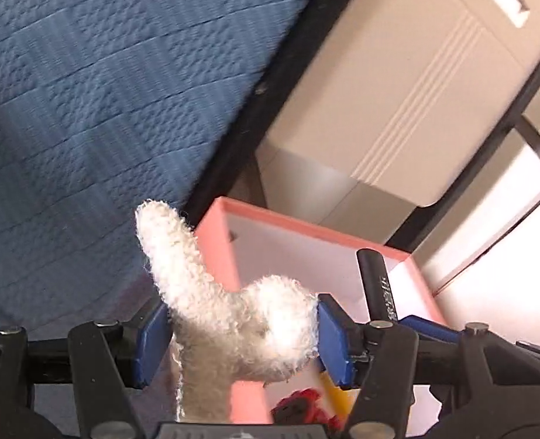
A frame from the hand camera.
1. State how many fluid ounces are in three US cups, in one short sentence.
There are 24 US fluid ounces in three US cups.
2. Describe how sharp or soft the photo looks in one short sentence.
The photo looks somewhat soft, with fine details smeared.
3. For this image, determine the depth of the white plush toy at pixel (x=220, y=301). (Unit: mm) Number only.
145
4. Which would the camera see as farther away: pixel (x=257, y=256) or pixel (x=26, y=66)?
pixel (x=257, y=256)
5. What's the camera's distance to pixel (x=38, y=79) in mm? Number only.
357
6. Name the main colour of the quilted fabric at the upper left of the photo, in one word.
Blue
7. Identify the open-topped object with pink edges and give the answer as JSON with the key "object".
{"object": "box"}
